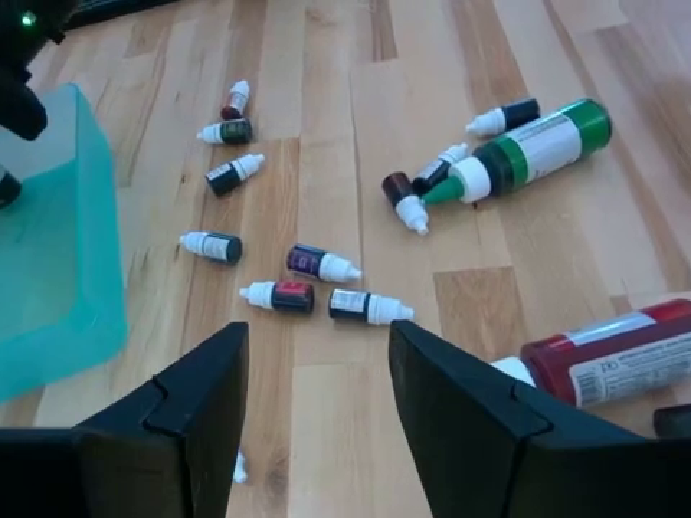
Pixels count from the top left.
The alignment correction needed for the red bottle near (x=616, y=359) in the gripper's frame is 6 inches to the right and 2 inches down.
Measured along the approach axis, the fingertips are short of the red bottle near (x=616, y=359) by 3 inches.
